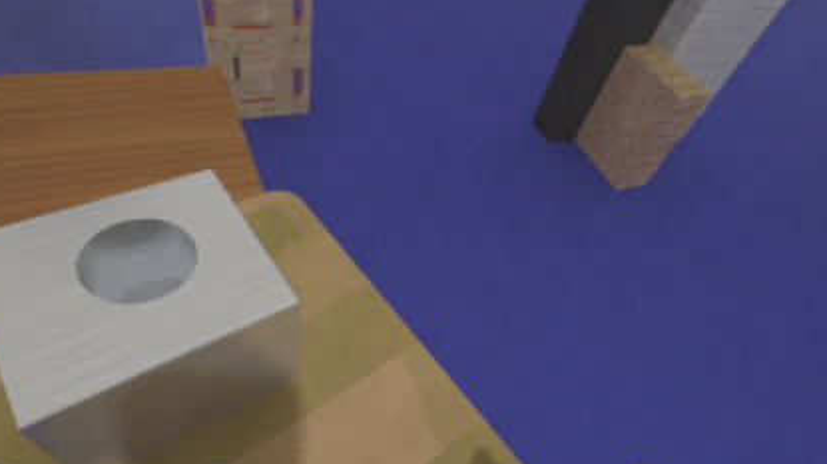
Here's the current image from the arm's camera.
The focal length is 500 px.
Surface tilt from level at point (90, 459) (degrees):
90
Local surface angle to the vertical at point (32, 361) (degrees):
90
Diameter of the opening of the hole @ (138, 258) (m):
0.037
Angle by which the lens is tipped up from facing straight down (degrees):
43
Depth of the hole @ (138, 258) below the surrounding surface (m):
0.036
